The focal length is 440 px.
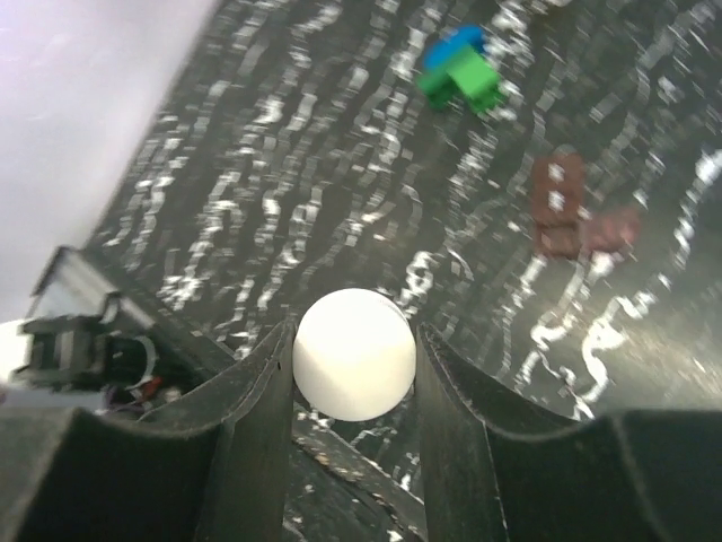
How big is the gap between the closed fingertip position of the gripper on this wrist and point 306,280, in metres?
0.35

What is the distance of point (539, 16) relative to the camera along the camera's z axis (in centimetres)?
44.8

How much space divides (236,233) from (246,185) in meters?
0.07

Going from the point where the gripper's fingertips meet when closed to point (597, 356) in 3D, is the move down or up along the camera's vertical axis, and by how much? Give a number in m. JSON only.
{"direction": "down", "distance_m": 0.045}

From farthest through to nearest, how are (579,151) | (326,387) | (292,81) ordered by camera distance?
(292,81) > (579,151) > (326,387)

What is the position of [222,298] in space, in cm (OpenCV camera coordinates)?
(-17.2, 2.9, 54.9)

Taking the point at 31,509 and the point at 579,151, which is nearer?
the point at 31,509

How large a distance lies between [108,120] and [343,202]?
1.555 feet

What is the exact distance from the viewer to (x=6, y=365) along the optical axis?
0.43 meters

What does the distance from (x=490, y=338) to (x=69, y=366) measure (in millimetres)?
423

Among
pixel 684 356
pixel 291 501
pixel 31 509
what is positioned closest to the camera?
pixel 31 509

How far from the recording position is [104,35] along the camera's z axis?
656 mm

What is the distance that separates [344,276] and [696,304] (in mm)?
309

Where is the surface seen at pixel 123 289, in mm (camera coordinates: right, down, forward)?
(-348, 21, 642)

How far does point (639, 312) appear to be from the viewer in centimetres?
34.6

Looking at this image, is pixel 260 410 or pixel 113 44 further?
pixel 113 44

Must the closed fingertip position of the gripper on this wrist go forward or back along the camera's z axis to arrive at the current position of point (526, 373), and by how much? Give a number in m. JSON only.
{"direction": "forward", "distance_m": 0.224}

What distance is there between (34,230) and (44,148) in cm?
13.3

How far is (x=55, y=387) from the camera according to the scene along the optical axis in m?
0.46

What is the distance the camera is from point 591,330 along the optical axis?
1.175 feet

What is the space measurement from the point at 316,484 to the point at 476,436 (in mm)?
424

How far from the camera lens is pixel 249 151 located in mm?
590

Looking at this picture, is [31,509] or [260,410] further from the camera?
[260,410]

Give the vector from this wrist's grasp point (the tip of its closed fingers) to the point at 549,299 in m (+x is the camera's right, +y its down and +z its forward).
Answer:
(0.163, 0.001, 0.229)

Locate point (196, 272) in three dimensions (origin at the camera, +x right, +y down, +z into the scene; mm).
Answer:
(-217, -4, 581)

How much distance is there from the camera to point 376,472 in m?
0.41

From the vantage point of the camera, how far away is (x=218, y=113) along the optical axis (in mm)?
641
